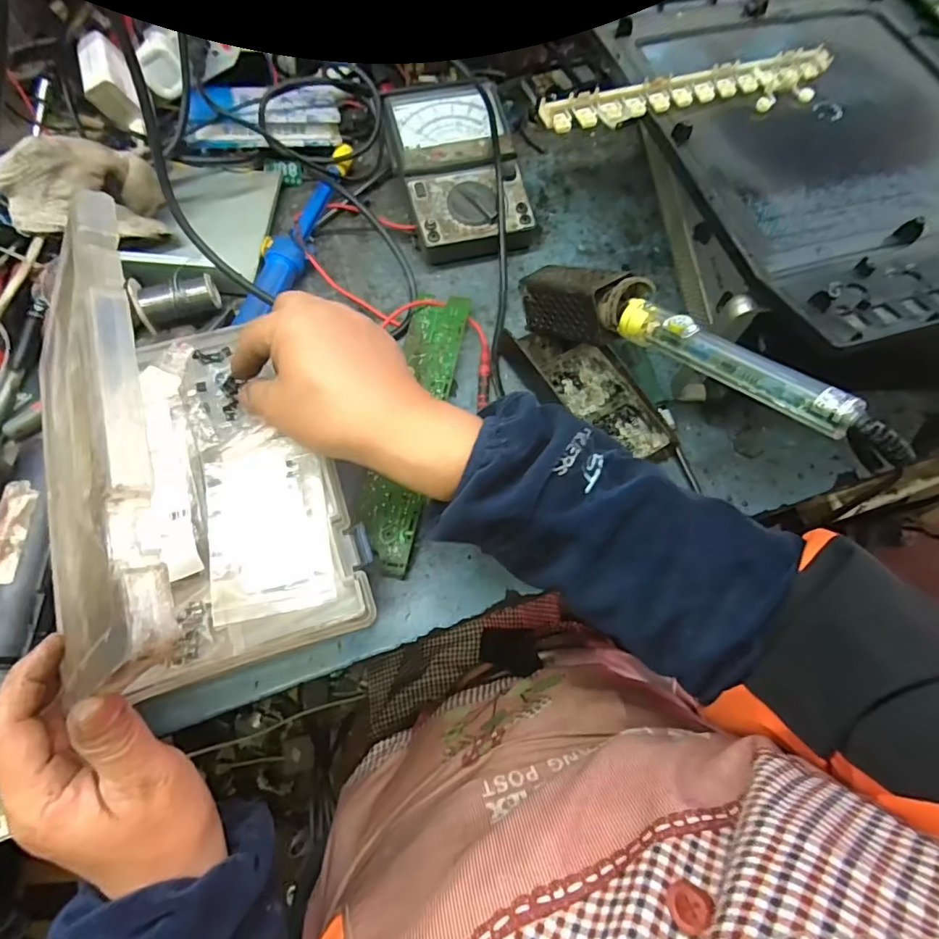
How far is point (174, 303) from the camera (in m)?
0.427
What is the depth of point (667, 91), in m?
0.367
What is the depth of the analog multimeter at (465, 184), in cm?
51.3
